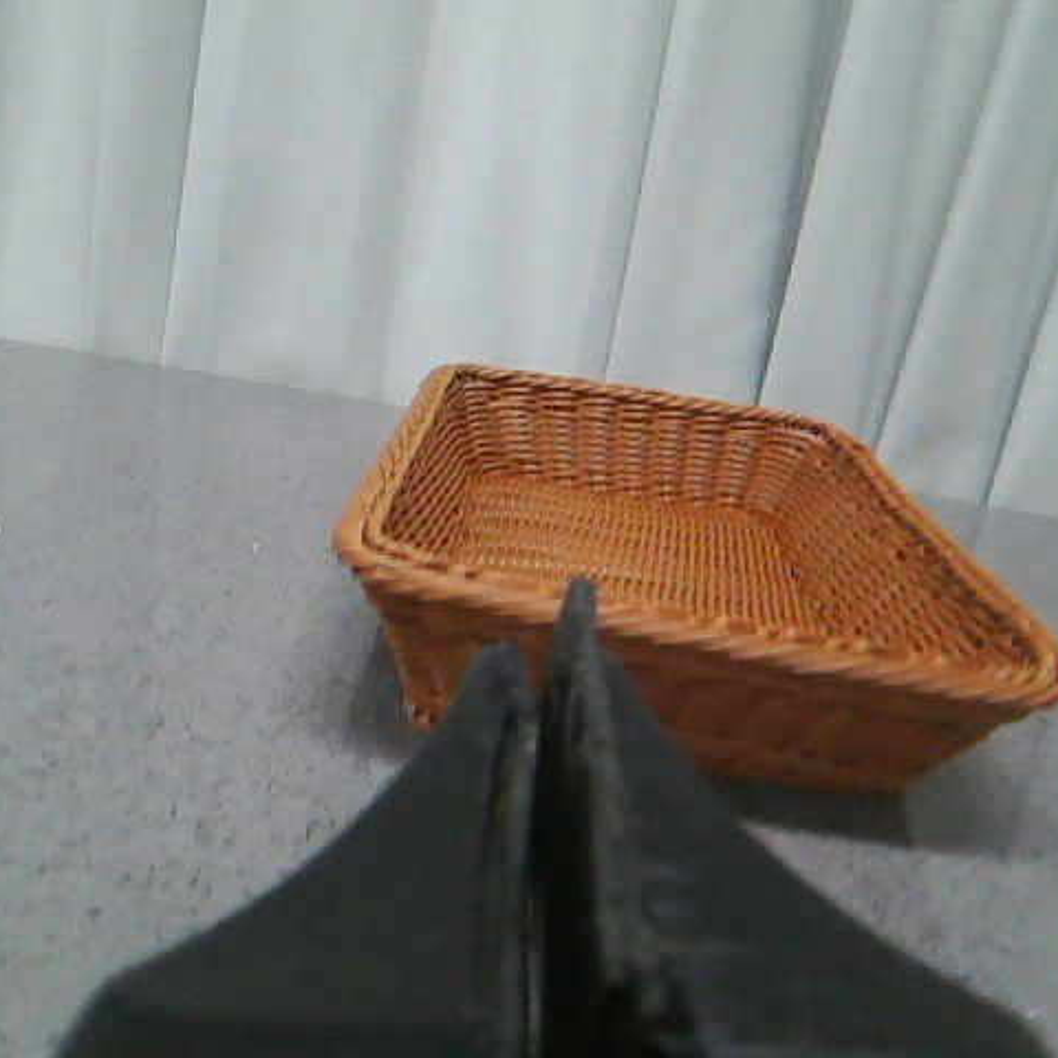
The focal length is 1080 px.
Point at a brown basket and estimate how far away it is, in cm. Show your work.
Position in the image: (821, 644)
Edge pixels: (341, 524), (1057, 642)
Apparent size = sqrt((1057 - 341)^2 + (642 - 524)^2) = 726 px
True size ≈ 24.0 cm
Depth = focal length * true size / apparent size = 1080 * 24.0 / 726 = 35.7 cm
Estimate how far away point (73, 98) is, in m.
0.72
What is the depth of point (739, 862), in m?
0.07
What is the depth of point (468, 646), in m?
0.33
